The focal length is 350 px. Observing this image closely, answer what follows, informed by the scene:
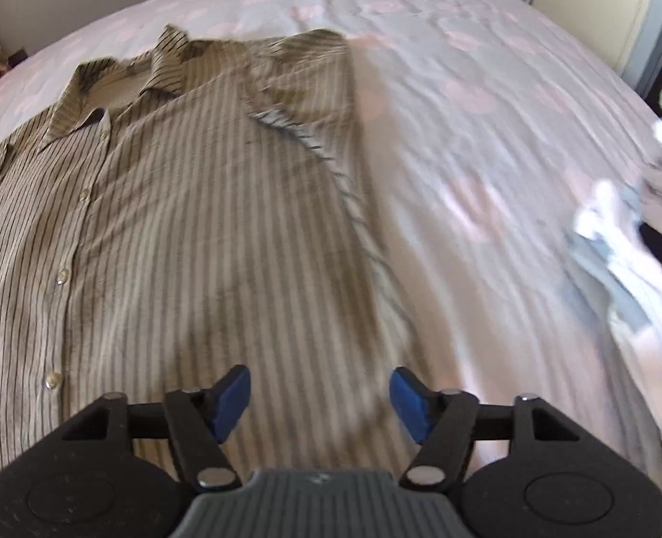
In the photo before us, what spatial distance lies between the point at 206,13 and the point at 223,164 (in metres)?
0.541

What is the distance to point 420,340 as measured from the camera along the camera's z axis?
9.06 inches

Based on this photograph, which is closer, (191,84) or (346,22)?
(191,84)

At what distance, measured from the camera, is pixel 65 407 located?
20.4 centimetres

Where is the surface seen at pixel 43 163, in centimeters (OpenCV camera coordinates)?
(-37.1, -14.4, 33.2)

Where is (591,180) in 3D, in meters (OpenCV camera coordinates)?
(0.296, -0.104, 0.314)

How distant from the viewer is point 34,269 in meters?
0.258

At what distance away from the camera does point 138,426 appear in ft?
0.238

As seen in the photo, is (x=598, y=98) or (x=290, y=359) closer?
(x=290, y=359)

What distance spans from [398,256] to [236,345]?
13.4cm

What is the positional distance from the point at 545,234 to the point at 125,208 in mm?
391

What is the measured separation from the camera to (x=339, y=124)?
12.63 inches

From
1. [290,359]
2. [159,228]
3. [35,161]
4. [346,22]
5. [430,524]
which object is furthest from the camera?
[346,22]

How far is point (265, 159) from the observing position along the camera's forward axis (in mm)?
307

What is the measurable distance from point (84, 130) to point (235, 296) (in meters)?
0.349

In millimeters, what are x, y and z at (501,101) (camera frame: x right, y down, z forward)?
(214, -212, 372)

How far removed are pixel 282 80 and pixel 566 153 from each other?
0.344 m

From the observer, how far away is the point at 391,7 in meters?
0.526

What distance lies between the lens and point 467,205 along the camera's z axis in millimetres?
291

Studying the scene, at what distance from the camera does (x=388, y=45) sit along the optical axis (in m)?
0.434

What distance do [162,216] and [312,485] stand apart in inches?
11.32

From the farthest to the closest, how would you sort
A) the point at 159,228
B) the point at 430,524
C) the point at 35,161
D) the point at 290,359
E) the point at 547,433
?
the point at 35,161 → the point at 159,228 → the point at 290,359 → the point at 547,433 → the point at 430,524

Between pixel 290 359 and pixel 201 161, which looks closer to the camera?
pixel 290 359
